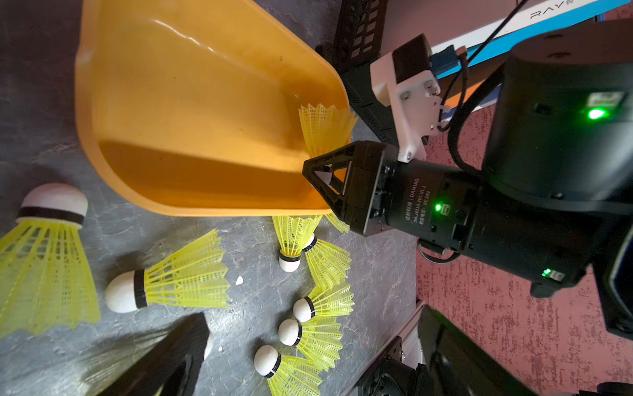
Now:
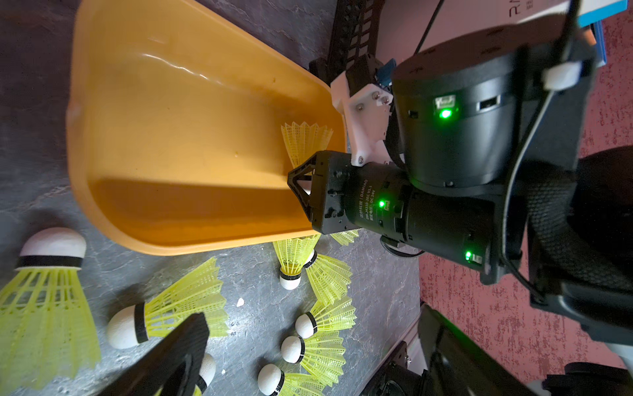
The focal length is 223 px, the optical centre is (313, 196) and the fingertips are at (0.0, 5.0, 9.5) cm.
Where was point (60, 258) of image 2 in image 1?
[62, 213]
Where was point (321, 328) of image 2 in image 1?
[319, 312]
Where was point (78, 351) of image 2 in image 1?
[78, 305]
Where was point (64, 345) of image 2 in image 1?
[64, 297]
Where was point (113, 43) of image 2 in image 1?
[122, 1]
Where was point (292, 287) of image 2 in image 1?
[291, 269]
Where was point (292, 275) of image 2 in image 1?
[292, 256]
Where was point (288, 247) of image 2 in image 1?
[289, 227]
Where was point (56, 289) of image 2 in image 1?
[56, 242]
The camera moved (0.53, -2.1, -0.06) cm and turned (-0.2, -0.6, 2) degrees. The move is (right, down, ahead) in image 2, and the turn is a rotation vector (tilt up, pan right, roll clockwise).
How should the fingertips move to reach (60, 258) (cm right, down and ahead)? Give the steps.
Match in image 1: (62, 213)
Lens distortion: small
Corrected for the turn = (62, 213) rotated by (0.2, 0.6, -2) degrees = (68, 221)
Shift in y = 221 − 258 = -37 px
Pixels from centre = 221 − 196 = 25 px
Depth = (focal length × move down − pixels from centre × move ahead) / shift = (223 × (-2.1) − 25 × (-0.06)) / (-37) = (-468.3 − (-1.5)) / (-37) = -466.8 / (-37) = 12.6 cm
Right of the camera ≈ -14.4 cm
Down from the camera ≈ 3.3 cm
From the fingertips = (right, down, depth) − fingertips = (-14.4, 3.3, 12.6) − (0.0, 5.0, 9.5) = (-14.4, -1.7, 3.1) cm
Between the fingers? no
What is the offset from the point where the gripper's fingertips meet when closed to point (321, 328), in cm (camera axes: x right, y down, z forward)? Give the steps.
Match in image 1: (319, 312)
Lens distortion: small, but non-square pixels can throw off triangulation
Depth ≈ 30.1 cm
Right of the camera ≈ 1.1 cm
Down from the camera ≈ 16.7 cm
From the fingertips = (right, down, depth) − fingertips = (1.1, 16.7, 30.1) − (0.0, 5.0, 9.5) = (1.1, 11.7, 20.6) cm
Between the fingers? no
